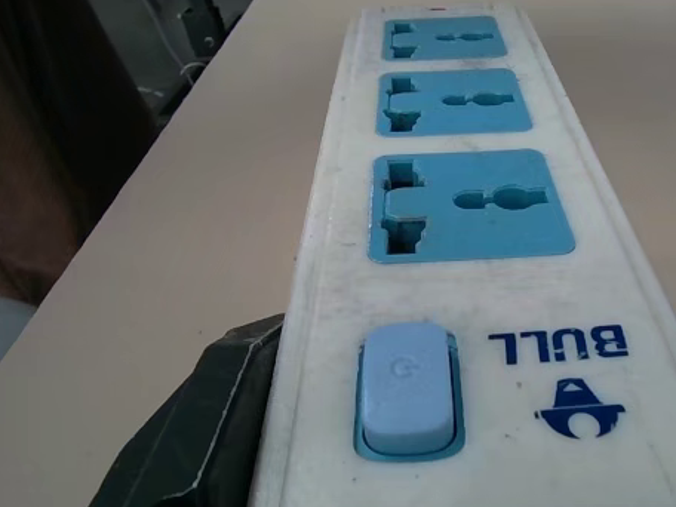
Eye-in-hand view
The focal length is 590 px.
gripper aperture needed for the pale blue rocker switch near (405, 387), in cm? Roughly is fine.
1 centimeter.
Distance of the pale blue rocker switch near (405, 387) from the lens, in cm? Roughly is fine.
7 centimeters.
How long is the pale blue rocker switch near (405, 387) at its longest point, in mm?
16 millimeters.
